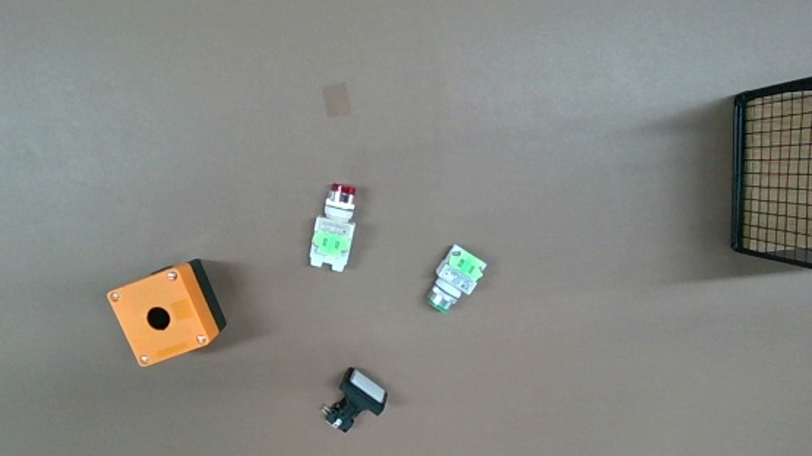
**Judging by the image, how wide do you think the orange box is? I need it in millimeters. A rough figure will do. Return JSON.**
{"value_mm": 87}

